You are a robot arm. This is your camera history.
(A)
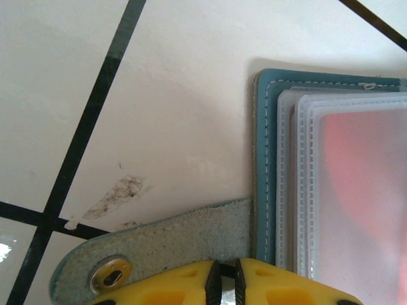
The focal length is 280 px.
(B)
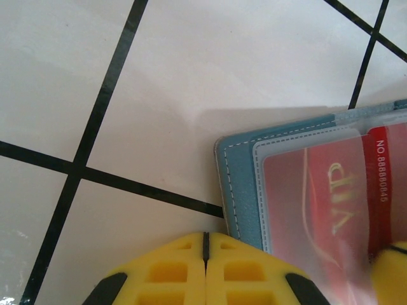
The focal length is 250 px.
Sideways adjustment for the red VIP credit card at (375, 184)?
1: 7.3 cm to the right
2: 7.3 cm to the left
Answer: 1
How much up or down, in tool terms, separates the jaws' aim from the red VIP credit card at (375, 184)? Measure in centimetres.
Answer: 1.3 cm up
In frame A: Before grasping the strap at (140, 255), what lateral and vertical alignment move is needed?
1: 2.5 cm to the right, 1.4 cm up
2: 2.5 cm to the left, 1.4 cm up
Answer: 2
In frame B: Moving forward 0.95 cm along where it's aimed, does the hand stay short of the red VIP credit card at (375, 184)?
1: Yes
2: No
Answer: 1
